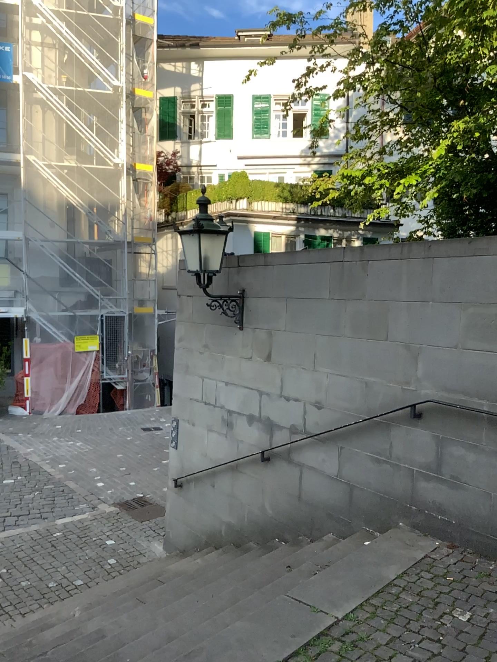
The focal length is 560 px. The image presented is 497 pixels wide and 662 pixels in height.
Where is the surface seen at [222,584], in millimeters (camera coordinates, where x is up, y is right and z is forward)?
(-1668, -159, 3549)

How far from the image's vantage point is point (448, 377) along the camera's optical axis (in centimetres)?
371

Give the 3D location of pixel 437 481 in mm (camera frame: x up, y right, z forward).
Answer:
(-1058, 1278, 3734)

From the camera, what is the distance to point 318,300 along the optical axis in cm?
469

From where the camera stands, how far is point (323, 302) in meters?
4.64

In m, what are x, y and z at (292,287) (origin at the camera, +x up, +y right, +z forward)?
(0.32, 0.40, 4.90)

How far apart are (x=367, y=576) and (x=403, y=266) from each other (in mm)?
2091

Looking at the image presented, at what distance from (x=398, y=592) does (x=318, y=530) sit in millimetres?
1408

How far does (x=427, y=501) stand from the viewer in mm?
3793

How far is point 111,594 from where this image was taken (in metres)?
4.33

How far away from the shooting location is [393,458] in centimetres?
403

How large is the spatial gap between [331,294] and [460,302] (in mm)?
1180

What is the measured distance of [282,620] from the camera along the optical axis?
9.39ft

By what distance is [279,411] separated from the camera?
4996mm

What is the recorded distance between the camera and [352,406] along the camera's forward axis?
4383 mm

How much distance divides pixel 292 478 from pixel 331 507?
1.48 ft
